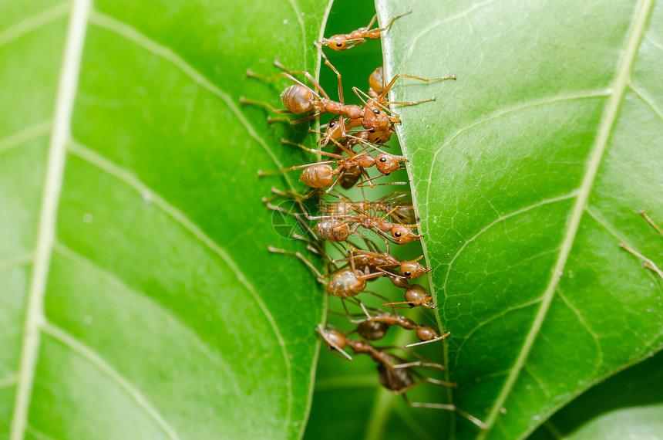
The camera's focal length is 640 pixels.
The longest side of the red ant at pixel [393, 370] is approximately 1.5 cm.
From the viewpoint of this photo, the red ant at pixel [393, 370] is 4.9 cm away.
